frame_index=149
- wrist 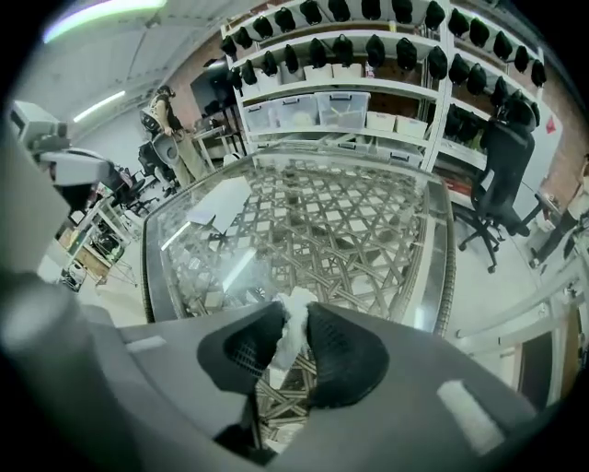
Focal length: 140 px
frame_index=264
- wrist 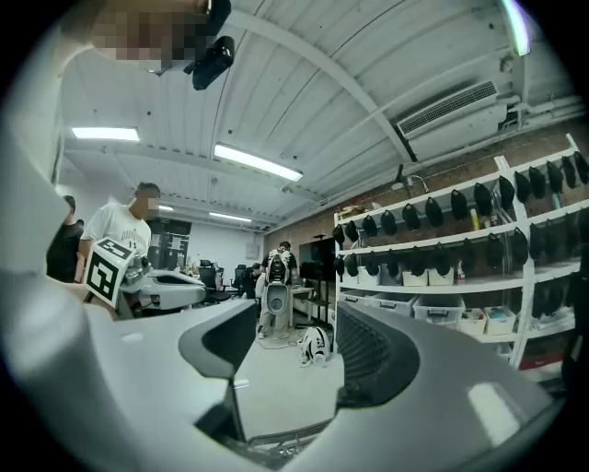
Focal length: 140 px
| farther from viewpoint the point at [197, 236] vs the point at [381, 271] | the point at [197, 236] |
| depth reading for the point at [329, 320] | 89 inches |
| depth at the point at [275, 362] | 53 inches |
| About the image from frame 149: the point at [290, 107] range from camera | 41 inches |
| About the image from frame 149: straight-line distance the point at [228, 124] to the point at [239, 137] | 13 inches |
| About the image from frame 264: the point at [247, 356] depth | 55 inches |
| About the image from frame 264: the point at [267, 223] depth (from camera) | 183 inches |
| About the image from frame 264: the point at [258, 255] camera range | 193 inches |
